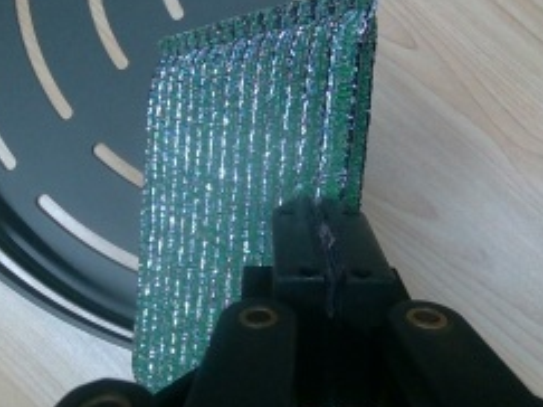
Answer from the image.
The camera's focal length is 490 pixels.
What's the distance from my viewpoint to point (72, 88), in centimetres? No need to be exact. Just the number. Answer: 26
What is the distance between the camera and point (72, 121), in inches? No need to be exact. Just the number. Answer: 10
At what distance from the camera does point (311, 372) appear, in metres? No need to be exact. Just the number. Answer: 0.08
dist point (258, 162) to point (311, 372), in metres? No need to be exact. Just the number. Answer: 0.08
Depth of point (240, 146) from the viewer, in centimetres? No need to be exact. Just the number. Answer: 15
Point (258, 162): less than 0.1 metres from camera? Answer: No.
